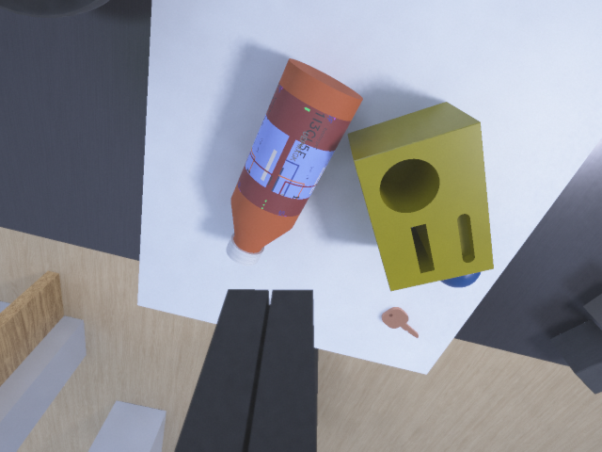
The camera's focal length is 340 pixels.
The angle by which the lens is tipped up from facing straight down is 30 deg.
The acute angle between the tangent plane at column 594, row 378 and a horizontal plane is 0 deg.
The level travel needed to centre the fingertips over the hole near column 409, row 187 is 73 mm.
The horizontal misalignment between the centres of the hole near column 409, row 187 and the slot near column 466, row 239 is 59 mm.
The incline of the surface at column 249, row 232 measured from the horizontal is 27 deg.
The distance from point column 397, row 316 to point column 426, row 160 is 200 mm.
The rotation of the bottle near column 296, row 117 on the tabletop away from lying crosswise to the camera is 64 deg.
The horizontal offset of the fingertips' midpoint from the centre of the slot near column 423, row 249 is 111 mm.
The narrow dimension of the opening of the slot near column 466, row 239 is 8 mm.
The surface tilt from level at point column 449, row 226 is 0 deg.
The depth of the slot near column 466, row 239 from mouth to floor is 8 mm.
